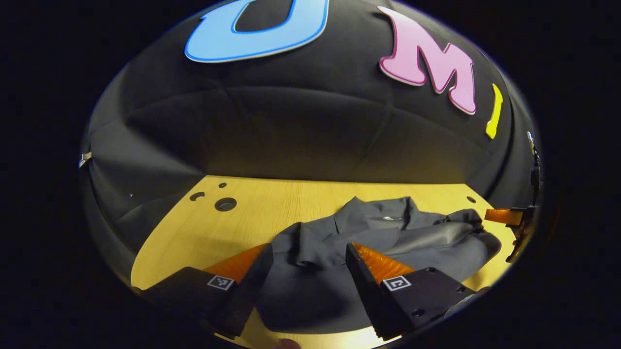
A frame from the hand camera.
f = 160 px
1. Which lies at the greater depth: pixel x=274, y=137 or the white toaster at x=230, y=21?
No white toaster in view.
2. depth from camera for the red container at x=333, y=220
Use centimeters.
Not in the image.
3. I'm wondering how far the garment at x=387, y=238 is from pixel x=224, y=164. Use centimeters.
About 41.4 cm.
